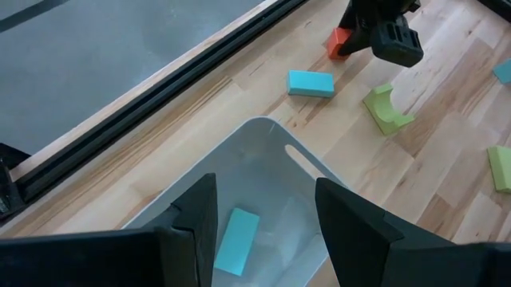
Prompt: An arrow drawn on the photo from the lime green block near column 391, row 119 to the cyan block near column 311, row 84 points which way horizontally, left or right?
Response: Left.

Prompt: A robot computes the horizontal offset from the lime green block near column 391, row 119 to the cyan block near column 311, row 84 in image pixels, with x increasing rightward. Is that offset negative or positive?
Response: Negative.

